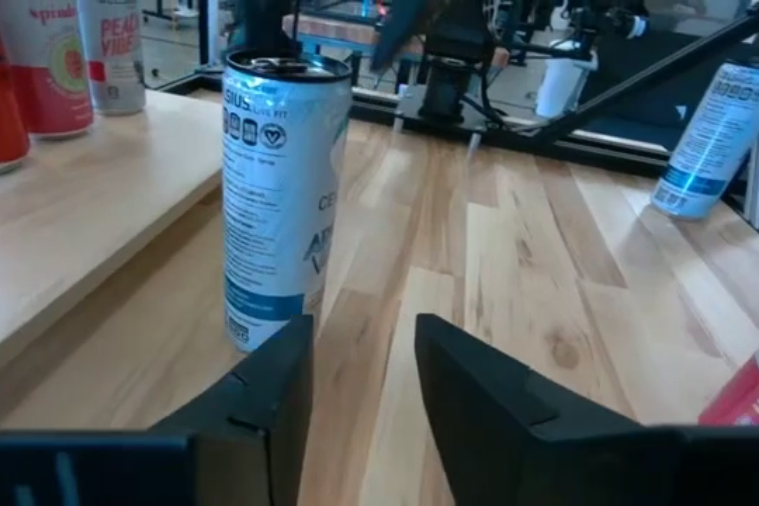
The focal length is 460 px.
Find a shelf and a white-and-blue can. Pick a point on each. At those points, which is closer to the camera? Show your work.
Shelf: at (42, 224), depth ≈ 26.8 cm
White-and-blue can: at (280, 197), depth ≈ 20.1 cm
Depths: 20.1 < 26.8
Answer: white-and-blue can
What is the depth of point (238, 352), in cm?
26.4
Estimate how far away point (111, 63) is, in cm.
40.4
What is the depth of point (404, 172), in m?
0.520
